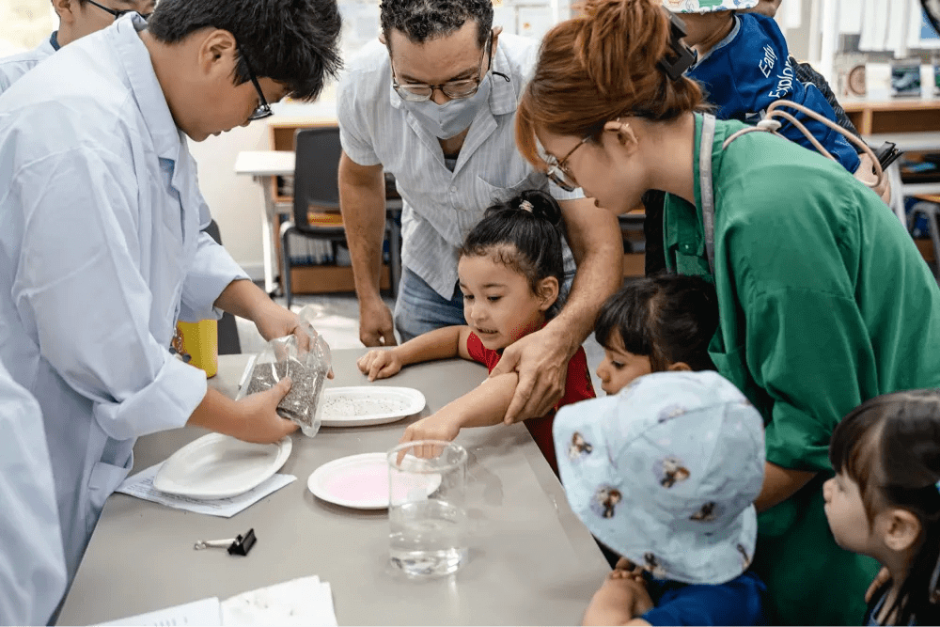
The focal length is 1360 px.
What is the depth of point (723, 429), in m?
1.568
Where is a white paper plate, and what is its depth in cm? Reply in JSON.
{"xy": [220, 466], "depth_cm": 205.5}
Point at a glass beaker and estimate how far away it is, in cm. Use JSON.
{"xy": [427, 508], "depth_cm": 181.4}
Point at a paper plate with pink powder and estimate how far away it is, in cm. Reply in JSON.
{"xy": [359, 481], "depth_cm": 200.9}
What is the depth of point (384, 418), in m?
2.236
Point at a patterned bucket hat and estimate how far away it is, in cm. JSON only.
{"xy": [667, 473], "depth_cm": 157.5}
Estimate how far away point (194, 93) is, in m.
1.947
